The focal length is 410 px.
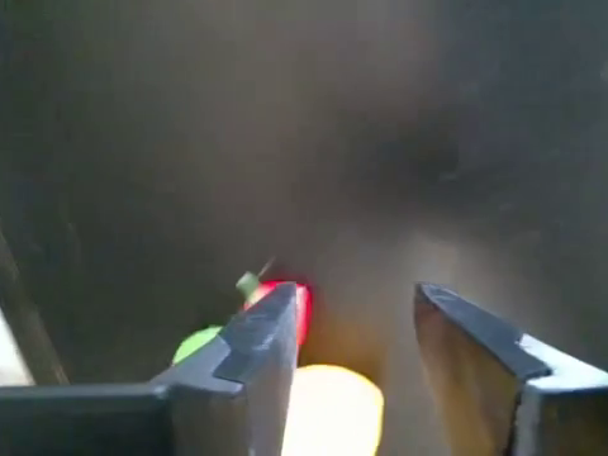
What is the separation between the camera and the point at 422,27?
15.3cm

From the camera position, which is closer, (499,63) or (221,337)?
(221,337)

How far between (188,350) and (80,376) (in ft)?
0.308

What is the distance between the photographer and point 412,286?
0.179 meters

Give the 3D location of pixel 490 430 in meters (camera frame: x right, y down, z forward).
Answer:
(0.031, 0.034, 0.067)

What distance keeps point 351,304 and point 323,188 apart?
5.5 centimetres

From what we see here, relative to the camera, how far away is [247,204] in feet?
0.618

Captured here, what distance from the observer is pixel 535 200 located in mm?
158

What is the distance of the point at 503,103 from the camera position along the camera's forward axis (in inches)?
6.02

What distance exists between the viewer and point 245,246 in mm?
194

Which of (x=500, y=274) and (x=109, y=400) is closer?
(x=109, y=400)

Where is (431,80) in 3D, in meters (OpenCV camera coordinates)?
(0.049, -0.057, 0.157)

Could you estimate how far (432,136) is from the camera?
0.162 m

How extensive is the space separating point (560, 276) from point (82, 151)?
0.222m

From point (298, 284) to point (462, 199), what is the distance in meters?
0.082

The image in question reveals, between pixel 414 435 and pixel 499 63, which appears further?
pixel 414 435

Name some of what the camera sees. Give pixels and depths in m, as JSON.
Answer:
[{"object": "lemon", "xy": [329, 408], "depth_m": 0.159}]

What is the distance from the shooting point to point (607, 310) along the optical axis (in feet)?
0.530
